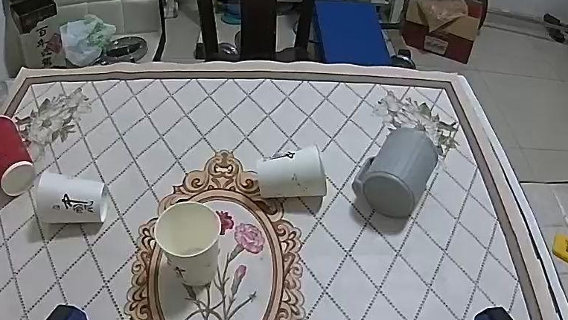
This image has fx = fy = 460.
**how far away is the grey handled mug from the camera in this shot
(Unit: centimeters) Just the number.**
57.8

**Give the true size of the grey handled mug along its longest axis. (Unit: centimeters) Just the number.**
12.9

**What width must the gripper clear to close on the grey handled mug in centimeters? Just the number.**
8.1

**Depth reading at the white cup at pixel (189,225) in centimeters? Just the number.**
51.0

